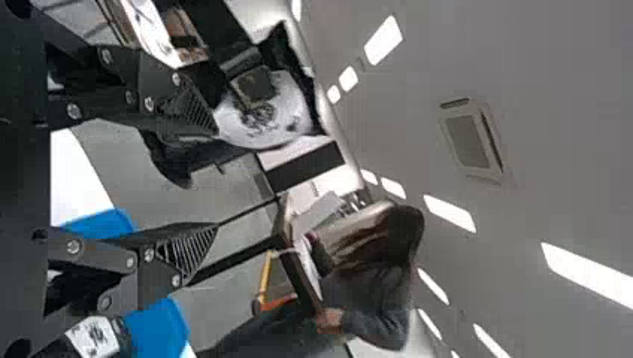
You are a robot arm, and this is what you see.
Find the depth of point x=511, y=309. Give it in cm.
~392.9 cm
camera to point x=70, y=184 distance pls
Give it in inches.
~20.8 in
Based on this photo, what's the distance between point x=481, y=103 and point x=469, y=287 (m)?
~3.215 m
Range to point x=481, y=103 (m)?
~2.797 m
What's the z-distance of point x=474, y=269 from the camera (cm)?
~446.6 cm
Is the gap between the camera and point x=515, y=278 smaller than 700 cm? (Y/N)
Y
